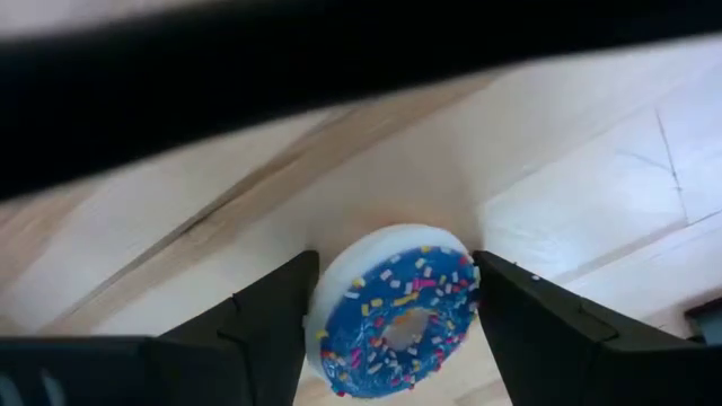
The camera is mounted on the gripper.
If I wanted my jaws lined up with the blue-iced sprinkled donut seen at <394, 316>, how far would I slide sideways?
Roughly 0.3 cm left for the blue-iced sprinkled donut seen at <394, 316>.
